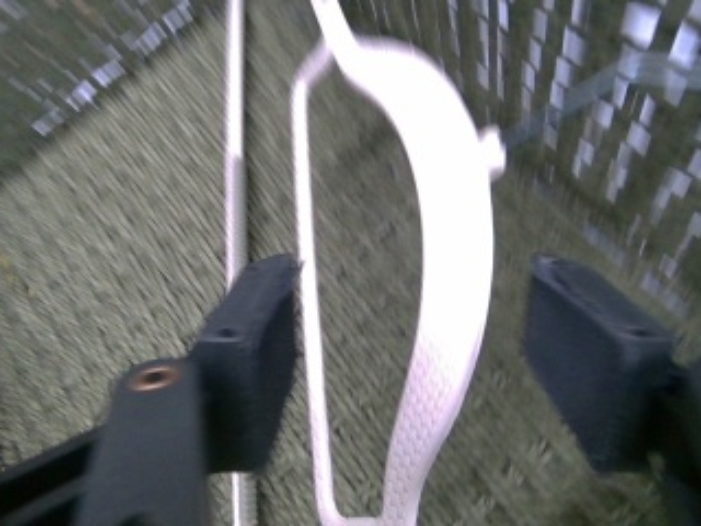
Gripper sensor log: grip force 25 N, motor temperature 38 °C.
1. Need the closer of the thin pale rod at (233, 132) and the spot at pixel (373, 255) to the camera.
the spot at pixel (373, 255)
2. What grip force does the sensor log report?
The sensor log reports a grip force of 25 N.
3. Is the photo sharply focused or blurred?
The photo is noticeably blurred.
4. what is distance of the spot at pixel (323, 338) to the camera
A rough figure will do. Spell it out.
nineteen centimetres
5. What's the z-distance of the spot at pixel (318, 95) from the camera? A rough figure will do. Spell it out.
twenty-three centimetres
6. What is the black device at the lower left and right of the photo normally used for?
It is a gripper, which is normally used for grasping and holding objects.
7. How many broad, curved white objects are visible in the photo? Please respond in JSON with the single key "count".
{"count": 1}
